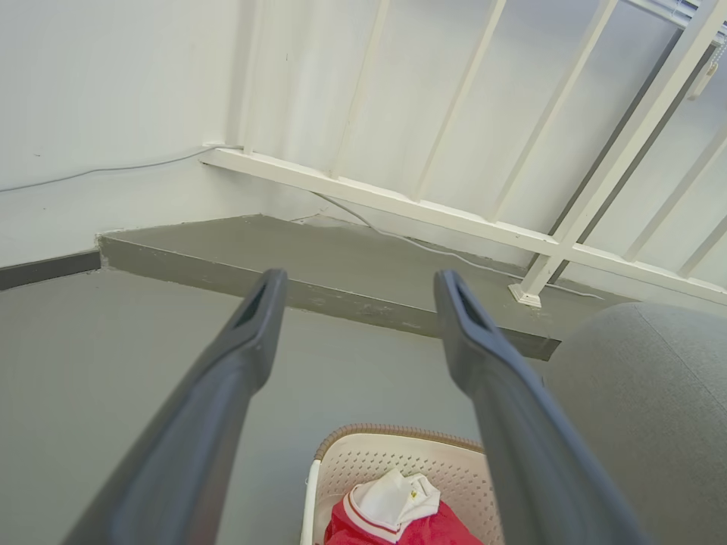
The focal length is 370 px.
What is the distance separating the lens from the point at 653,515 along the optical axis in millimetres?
456

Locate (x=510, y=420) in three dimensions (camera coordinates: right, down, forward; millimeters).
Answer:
(26, 27, 68)

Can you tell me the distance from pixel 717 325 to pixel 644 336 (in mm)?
125

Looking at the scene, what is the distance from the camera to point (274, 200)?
94.5 cm

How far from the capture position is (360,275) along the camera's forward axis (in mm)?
853

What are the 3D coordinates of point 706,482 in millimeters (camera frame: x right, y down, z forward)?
(386, 237, 415)

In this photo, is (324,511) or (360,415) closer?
(324,511)

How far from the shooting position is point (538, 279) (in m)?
0.963

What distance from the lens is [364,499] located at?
1.512 feet

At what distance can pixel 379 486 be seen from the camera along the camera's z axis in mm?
478

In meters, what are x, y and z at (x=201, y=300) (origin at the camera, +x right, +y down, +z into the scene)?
(-0.325, 0.057, 0.732)

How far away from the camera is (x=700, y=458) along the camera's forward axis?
0.429 meters

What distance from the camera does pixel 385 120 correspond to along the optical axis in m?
0.922

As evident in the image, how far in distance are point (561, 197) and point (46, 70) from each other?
1124 millimetres

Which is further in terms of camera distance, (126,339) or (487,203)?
(487,203)

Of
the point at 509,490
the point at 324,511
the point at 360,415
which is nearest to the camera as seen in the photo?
the point at 509,490

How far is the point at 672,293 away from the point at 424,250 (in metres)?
0.778

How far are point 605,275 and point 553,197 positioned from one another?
35.6 cm

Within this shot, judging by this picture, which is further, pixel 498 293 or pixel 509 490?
pixel 498 293

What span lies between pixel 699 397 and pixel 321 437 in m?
0.511

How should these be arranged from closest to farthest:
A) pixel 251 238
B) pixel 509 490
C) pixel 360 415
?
pixel 509 490
pixel 360 415
pixel 251 238

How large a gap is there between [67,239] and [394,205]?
25.06 inches

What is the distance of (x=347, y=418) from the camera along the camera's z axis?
2.063ft
